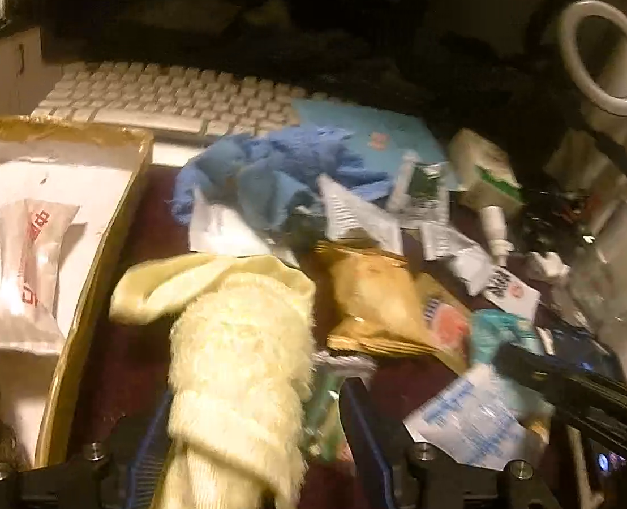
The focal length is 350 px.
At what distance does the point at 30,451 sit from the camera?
0.260 feet

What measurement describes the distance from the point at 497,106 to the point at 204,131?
311 mm

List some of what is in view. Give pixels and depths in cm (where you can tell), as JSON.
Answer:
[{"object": "blue cloth", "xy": [275, 171], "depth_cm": 18.7}, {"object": "gold snack bag", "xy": [377, 300], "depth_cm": 16.6}, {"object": "fluffy cream-yellow cloth", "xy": [236, 373]}, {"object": "white keyboard", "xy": [173, 97], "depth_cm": 26.9}, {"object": "gold-rimmed box", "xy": [93, 272], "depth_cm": 11.0}, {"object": "white soft packet", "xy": [15, 278], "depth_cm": 10.1}]

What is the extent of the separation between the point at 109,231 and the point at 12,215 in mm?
59

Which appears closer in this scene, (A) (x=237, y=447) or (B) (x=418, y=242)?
(A) (x=237, y=447)

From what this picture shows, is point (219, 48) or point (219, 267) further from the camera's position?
point (219, 48)

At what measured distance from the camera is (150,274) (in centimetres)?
12.7

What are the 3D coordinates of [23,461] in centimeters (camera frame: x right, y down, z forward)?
(-10.1, 7.3, 7.4)

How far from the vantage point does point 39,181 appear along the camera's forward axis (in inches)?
7.01

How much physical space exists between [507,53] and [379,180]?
0.249 metres

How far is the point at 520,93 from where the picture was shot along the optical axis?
30.2cm

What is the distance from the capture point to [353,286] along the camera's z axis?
169 mm

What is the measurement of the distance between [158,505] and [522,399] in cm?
17.7

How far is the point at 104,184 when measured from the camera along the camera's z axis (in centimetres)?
19.5

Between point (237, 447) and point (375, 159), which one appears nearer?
point (237, 447)

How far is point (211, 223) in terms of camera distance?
0.588 feet

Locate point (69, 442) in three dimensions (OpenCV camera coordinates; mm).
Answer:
(-89, 70, 92)

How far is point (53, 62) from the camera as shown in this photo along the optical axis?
25.8 cm
